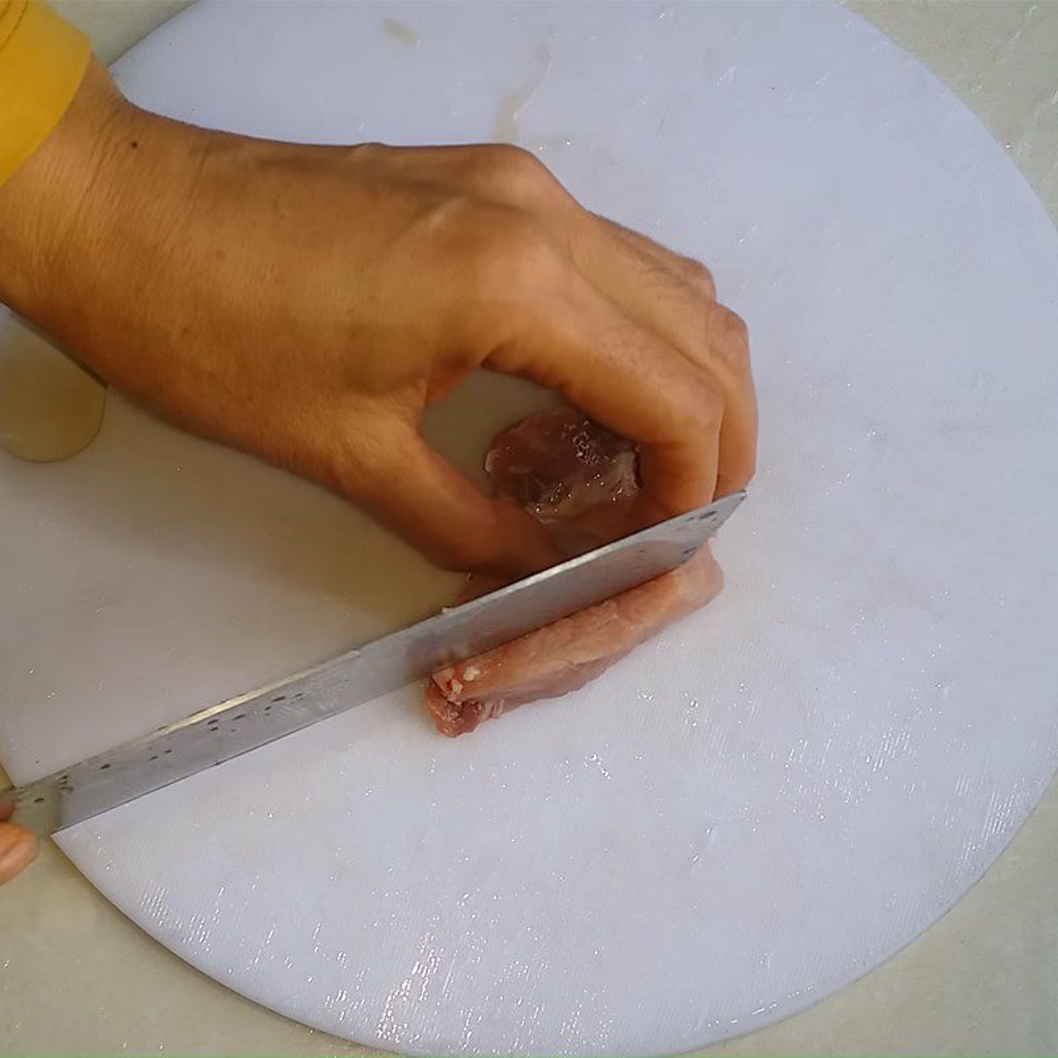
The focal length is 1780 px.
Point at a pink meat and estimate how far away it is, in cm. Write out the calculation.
Pixel: (579, 521)
Edges: (527, 701), (609, 431)
Size in pixels = √((609 − 527)² + (701 − 431)²) = 282 px
Physical size ≈ 8.5 cm
Depth = focal length × physical size ÷ size in pixels = 1780 × 8.5 ÷ 282 = 53.7 cm
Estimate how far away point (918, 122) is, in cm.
58.4
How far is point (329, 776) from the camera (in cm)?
53.8
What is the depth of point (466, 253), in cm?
45.5
